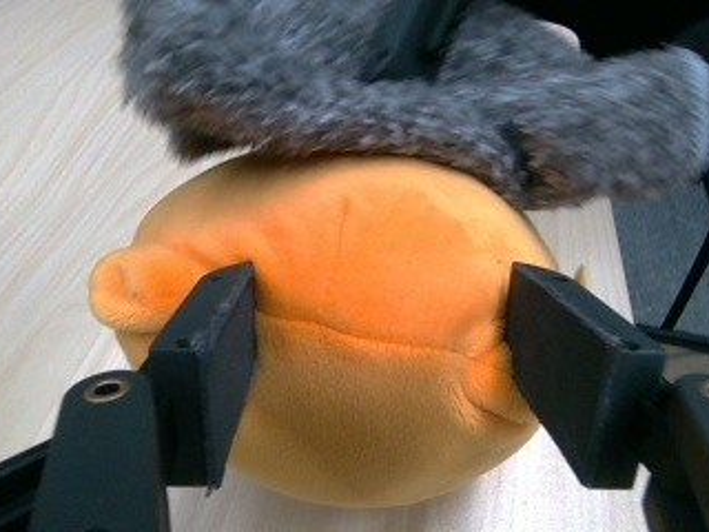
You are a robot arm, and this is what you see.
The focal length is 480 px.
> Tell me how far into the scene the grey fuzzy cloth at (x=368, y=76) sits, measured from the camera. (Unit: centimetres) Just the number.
12.6
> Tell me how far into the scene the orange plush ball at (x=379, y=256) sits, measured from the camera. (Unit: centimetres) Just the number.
9.3
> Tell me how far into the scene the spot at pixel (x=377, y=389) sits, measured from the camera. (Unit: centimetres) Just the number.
9.5
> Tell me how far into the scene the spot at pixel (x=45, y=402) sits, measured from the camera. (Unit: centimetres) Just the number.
19.0
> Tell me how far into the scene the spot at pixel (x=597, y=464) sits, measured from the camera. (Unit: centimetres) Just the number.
7.4
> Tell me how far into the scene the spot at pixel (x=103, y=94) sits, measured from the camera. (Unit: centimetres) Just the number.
33.8
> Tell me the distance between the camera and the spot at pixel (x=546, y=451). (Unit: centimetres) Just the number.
17.6
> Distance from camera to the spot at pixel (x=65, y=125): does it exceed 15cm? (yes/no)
yes
